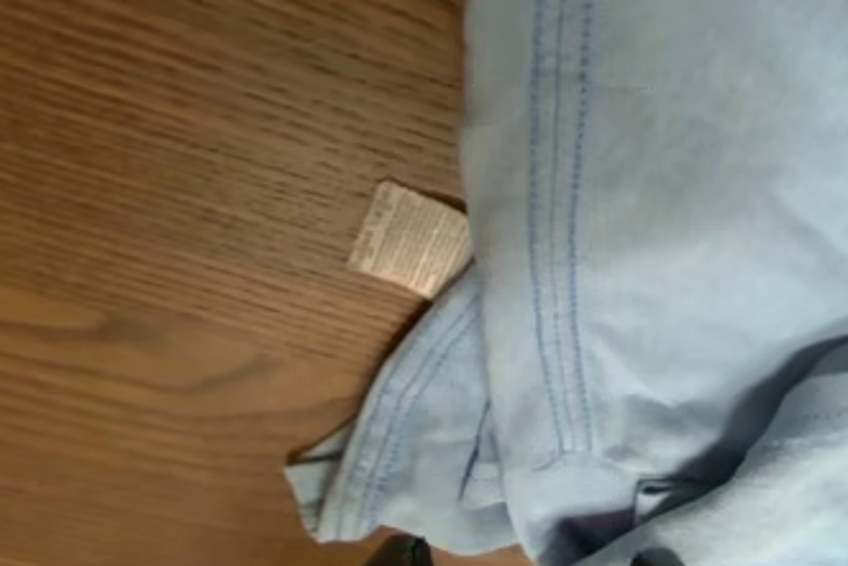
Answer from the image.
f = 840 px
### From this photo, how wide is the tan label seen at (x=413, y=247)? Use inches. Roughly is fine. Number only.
1

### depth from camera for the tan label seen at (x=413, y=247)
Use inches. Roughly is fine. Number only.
8

